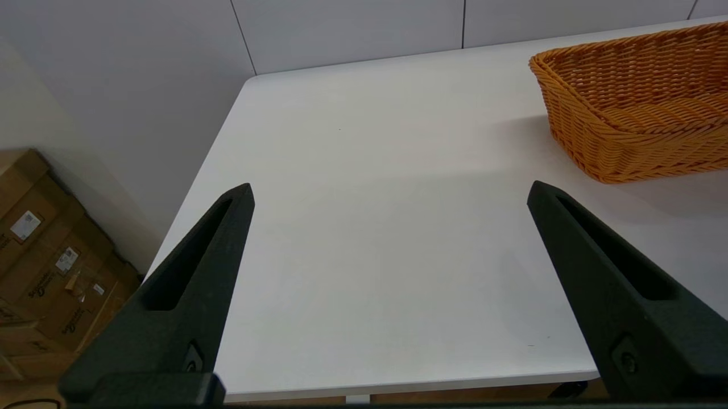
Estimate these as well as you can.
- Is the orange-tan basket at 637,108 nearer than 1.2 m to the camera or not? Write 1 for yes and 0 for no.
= 1
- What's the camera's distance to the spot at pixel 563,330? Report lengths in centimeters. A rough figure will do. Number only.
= 29
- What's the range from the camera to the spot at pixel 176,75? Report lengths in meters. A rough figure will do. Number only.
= 0.69
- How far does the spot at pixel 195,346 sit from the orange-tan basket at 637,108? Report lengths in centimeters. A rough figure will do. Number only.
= 60
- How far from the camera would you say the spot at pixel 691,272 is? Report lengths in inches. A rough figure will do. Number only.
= 12
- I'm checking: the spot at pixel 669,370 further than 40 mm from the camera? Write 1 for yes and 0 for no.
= 1
